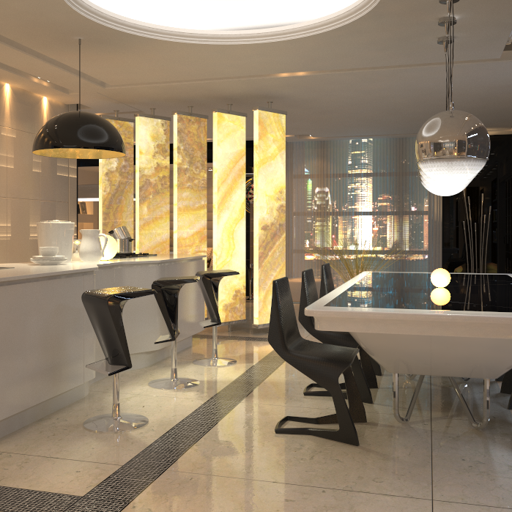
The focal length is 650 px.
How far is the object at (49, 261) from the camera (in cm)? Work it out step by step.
Edges: (30, 260), (67, 260)
True size ≈ 27.1 cm
Size in pixels = 67 - 30 = 37 px
Distance = focal length × true size / size in pixels = 650 × 27.1 / 37 = 476.1 cm
